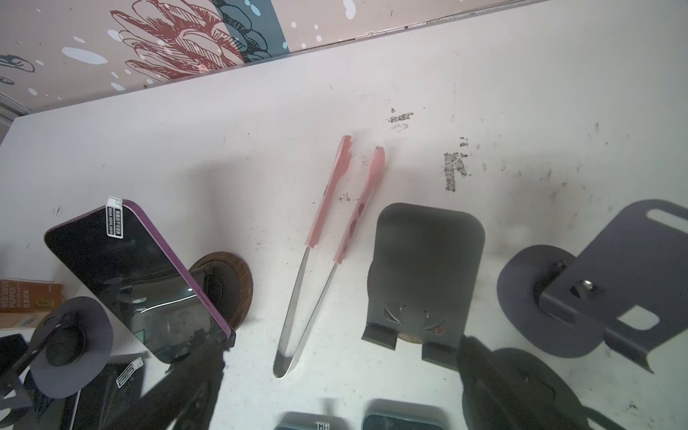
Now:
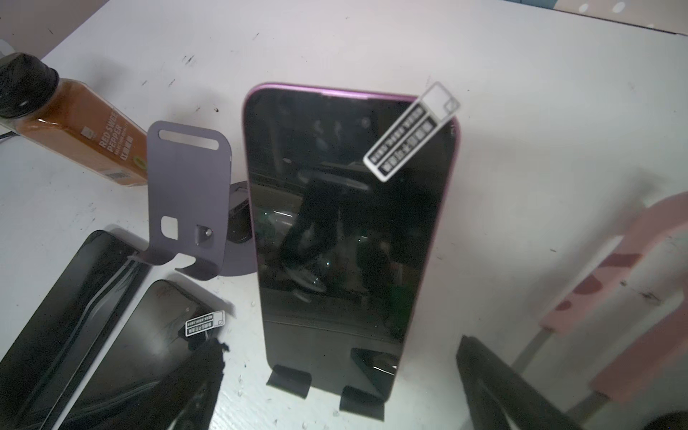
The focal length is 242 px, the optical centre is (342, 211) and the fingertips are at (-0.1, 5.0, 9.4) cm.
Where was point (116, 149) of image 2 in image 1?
[17, 304]
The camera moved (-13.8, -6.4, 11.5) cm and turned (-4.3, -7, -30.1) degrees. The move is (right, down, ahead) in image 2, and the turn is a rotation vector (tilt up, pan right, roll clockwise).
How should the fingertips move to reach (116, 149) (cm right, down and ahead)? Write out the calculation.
Same point in image 1: (17, 304)
Lens distortion: small, but non-square pixels can throw off triangulation
Depth ≈ 20.3 cm
Right of the camera ≈ -19.1 cm
Down from the camera ≈ -4.9 cm
Offset = (right, down, depth) - fingertips = (-19.1, -4.9, 20.3) - (-0.1, 5.0, 9.4) = (-19.0, -9.9, 10.9) cm
Would the fingertips close on that exact spot? no
